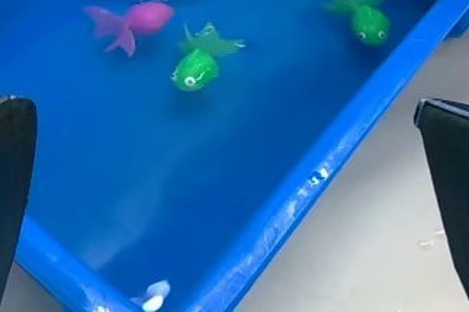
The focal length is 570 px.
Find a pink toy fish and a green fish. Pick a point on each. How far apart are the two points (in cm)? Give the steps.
Pink toy fish: pixel (145, 16), depth ≈ 25.8 cm
Green fish: pixel (369, 22), depth ≈ 27.5 cm
Gap across the image ≈ 10.7 cm
Depth gap = 27.5 - 25.8 = 1.7 cm
Straight-line distance = √(gap across the image² + depth gap²) = √(10.7² + 1.7²) = 10.8 cm
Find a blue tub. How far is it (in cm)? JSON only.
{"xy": [211, 160], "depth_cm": 23.4}
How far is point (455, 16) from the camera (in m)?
0.210
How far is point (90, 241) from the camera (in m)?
0.212
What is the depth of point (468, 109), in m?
0.087
